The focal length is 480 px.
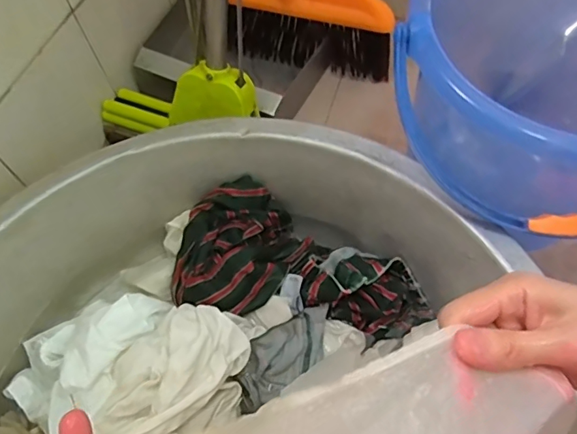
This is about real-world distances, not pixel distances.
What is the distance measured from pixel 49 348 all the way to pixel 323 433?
0.404 metres

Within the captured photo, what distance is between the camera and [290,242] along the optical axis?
0.601 metres

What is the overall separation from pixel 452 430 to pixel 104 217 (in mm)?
472

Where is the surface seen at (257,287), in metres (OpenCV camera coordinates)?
(-0.035, 0.080, 0.549)

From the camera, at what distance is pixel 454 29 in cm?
77.2

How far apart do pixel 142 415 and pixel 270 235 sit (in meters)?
0.240

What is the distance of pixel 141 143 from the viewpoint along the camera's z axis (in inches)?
21.72

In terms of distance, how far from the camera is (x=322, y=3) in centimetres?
71.4

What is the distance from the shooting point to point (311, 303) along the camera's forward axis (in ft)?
1.758

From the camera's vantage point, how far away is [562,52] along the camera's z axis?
2.159 feet

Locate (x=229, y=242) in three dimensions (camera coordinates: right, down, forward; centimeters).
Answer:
(-6.9, 2.9, 56.6)

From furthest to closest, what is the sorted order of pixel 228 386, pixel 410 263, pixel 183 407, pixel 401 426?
pixel 410 263 → pixel 228 386 → pixel 183 407 → pixel 401 426

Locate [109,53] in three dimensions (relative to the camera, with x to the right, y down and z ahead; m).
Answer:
(-0.252, -0.229, 0.681)

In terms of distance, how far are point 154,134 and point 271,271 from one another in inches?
8.16

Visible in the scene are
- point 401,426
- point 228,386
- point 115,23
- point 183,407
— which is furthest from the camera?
point 115,23

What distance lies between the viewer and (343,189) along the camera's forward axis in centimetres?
56.8

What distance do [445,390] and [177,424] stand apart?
0.301 metres

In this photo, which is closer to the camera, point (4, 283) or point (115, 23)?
point (4, 283)

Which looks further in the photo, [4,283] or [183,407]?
[4,283]

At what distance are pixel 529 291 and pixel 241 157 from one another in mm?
376

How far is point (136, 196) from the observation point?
58.5 cm

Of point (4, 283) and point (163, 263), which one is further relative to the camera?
point (163, 263)

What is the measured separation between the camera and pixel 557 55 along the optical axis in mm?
668
